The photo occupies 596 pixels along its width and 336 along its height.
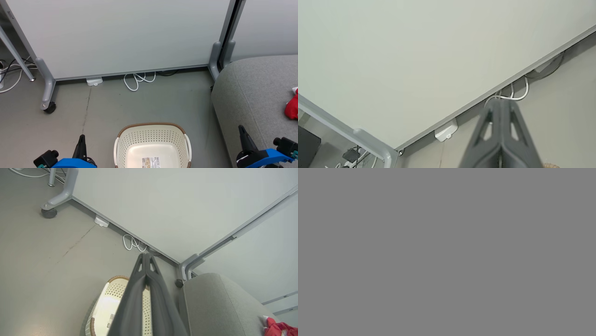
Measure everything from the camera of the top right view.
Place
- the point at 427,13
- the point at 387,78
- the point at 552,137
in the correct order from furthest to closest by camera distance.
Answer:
1. the point at 387,78
2. the point at 427,13
3. the point at 552,137

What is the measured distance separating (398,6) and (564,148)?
58.3cm

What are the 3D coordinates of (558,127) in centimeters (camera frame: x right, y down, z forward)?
(30.6, 12.1, 66.8)

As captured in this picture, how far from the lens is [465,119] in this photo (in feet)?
3.401

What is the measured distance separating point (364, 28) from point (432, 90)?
0.910 ft

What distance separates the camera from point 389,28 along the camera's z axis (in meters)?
0.785

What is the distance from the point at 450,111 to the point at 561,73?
0.420 metres

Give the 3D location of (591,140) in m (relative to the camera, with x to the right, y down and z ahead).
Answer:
(0.350, 0.139, 0.566)

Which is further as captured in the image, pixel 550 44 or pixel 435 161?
pixel 435 161

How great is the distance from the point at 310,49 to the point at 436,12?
40.2cm

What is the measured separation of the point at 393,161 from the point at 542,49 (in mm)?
720

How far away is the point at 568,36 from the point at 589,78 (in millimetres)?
146

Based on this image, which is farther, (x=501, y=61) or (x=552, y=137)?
(x=501, y=61)

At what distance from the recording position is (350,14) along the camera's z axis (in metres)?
0.773

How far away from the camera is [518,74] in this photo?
839mm

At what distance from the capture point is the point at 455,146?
954 millimetres

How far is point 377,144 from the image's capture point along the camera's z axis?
3.516 ft

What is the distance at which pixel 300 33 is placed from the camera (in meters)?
0.824

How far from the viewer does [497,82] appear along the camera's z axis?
0.866 metres

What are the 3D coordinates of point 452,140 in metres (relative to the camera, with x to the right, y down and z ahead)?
(0.019, 0.218, 0.996)

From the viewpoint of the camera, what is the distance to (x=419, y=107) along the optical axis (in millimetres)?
957

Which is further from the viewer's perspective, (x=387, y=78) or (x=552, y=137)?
(x=387, y=78)

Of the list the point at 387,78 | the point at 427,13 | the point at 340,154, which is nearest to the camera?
the point at 427,13
